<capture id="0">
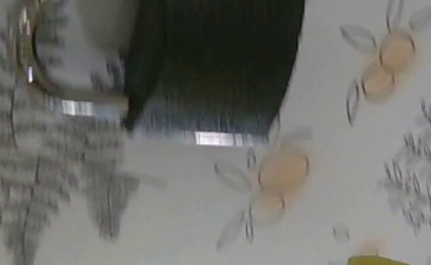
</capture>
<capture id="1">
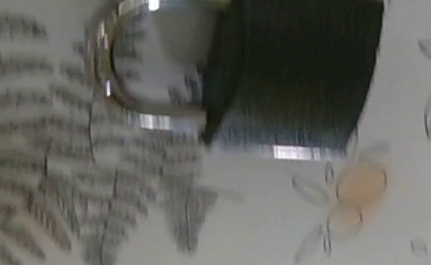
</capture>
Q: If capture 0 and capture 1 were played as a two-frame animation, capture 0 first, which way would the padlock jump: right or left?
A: right
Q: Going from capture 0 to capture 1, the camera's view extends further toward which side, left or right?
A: left
